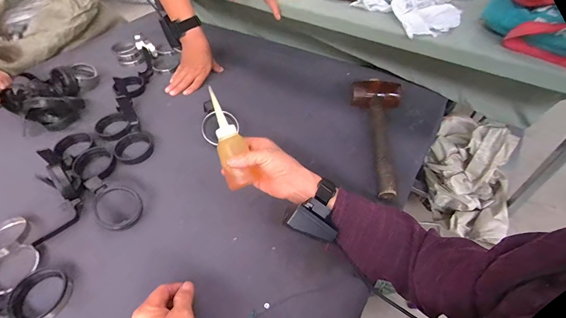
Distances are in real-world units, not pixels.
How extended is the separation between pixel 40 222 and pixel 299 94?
540mm

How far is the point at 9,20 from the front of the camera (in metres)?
0.93

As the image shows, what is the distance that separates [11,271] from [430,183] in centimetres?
93.5

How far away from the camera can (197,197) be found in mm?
508

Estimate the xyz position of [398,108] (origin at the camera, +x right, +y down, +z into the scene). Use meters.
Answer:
(0.249, -0.110, 0.637)

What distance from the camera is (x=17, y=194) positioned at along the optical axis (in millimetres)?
524

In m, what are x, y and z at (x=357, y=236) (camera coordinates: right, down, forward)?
(0.103, 0.107, 0.407)

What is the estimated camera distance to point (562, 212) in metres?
0.98

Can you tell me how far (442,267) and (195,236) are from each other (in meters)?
0.34

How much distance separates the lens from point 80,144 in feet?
1.93

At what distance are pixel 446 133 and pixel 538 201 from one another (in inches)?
18.01

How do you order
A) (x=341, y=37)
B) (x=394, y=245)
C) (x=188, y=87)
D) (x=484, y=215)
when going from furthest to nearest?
(x=484, y=215) > (x=188, y=87) > (x=341, y=37) > (x=394, y=245)

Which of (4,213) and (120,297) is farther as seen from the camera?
(4,213)

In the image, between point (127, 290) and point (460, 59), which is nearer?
point (127, 290)

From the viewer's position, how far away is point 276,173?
1.338 feet

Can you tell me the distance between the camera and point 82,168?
0.56 meters

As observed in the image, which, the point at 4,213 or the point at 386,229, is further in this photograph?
the point at 4,213

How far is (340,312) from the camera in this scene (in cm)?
39.1

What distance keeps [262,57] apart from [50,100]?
46.1 centimetres

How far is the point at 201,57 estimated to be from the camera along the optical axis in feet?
2.24

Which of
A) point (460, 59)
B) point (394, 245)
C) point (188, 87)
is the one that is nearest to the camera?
point (394, 245)

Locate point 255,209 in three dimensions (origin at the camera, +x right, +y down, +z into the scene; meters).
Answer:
(-0.045, 0.082, 0.482)

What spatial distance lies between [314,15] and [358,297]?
0.50 m
